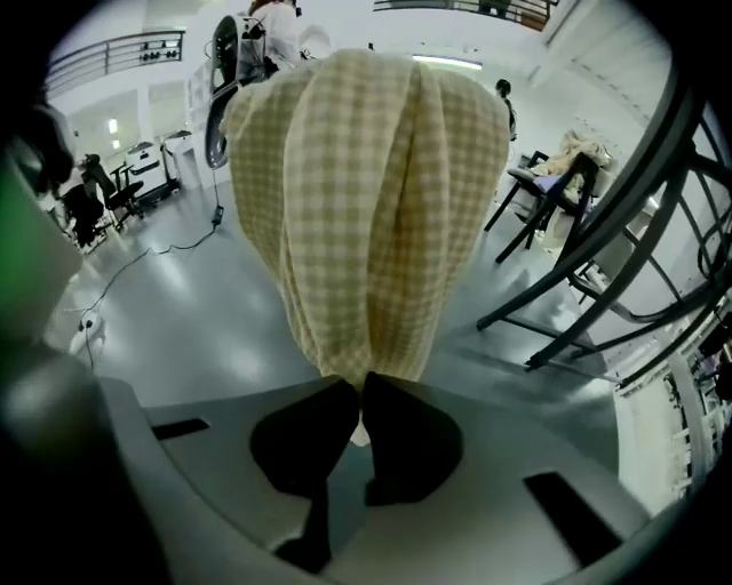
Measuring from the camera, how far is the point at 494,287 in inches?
25.12

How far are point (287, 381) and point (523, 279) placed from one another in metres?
1.089

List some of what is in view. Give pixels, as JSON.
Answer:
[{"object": "cloth", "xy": [366, 206]}]

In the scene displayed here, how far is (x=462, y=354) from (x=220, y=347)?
0.659 metres

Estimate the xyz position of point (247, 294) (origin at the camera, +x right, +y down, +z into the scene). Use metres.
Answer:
(-0.392, 0.018, 0.510)

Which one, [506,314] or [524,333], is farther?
[524,333]

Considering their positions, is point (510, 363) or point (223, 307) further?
point (223, 307)

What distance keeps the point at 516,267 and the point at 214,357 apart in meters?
1.336

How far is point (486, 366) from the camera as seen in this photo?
39.4 cm

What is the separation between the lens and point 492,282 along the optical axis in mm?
658

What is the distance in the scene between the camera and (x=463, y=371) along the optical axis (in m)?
0.384

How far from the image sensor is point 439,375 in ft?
1.238

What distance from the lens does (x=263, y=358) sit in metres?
0.381

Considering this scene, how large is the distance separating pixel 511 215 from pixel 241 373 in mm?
2740

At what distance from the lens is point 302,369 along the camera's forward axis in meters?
0.377

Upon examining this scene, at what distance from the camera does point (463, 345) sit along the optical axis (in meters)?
0.439

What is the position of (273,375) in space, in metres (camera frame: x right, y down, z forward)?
(-0.218, 0.206, 0.358)

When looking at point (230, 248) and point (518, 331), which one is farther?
point (230, 248)
